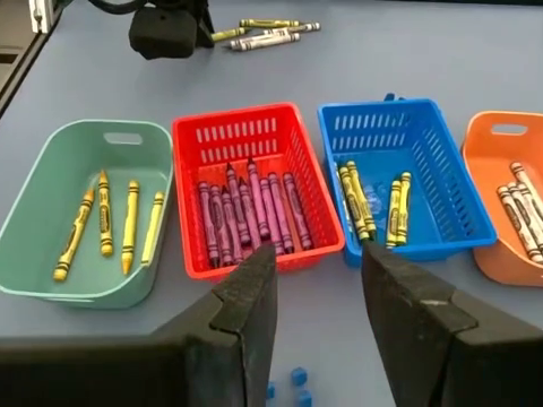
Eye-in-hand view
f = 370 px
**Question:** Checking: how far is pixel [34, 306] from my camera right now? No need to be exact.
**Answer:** It's 29 cm away.

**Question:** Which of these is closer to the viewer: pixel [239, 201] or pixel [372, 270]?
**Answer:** Pixel [372, 270], I think.

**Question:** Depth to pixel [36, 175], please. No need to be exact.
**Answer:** 29 cm or so.

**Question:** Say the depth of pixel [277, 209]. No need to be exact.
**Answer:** 33 cm or so.

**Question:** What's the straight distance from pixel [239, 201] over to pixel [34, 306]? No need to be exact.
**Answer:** Best guess: 18 cm.

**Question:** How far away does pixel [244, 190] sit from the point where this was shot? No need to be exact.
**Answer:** I'd estimate 34 cm.

